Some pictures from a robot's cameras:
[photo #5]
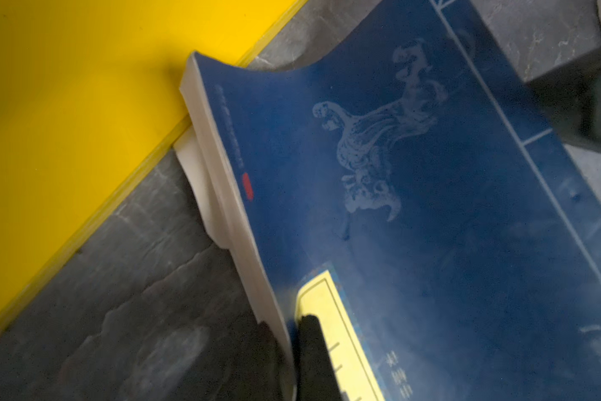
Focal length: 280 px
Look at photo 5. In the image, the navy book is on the right.
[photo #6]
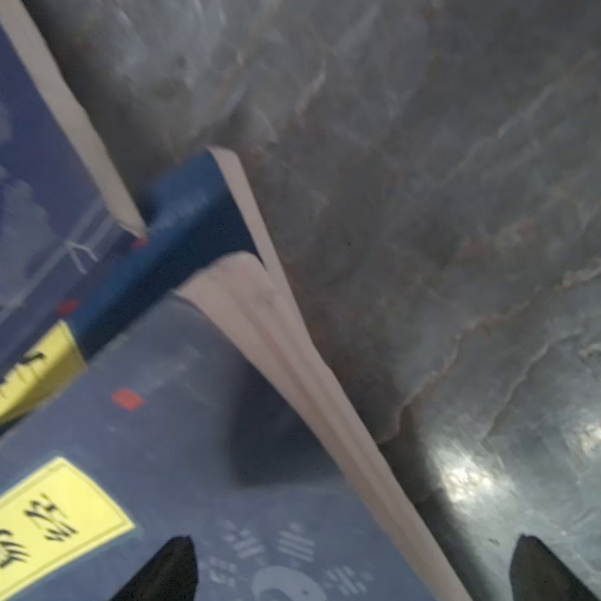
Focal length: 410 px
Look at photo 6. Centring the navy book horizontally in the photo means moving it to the right.
